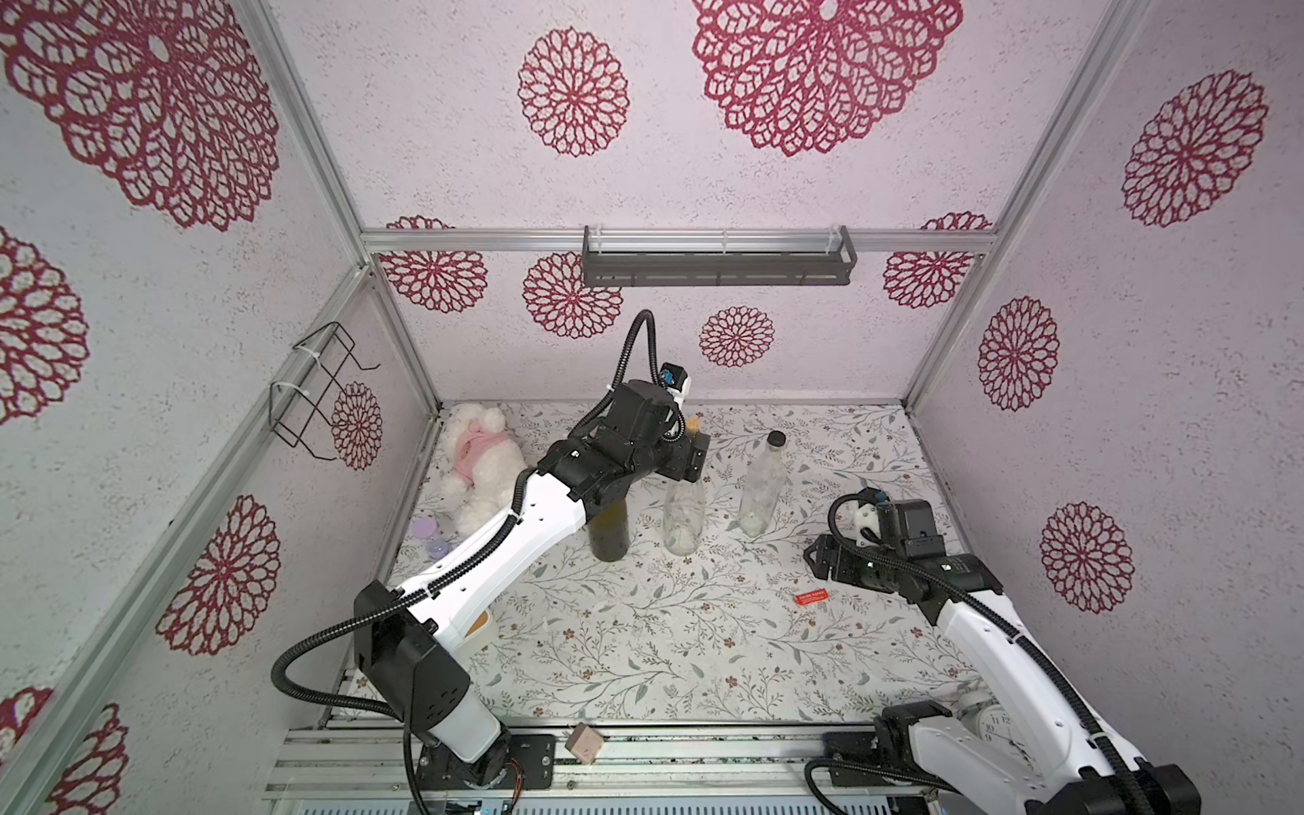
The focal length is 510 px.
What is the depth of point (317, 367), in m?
0.801
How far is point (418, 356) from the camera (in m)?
1.155
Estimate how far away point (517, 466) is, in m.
0.977
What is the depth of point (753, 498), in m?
0.968
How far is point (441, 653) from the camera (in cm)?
41.7
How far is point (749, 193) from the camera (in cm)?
89.9
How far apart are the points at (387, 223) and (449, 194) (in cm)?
13.7
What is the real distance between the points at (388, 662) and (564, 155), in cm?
79.3
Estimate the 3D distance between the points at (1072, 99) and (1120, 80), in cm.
5.3
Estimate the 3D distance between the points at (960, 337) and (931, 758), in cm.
84.6
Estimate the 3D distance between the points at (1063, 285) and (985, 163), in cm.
24.6
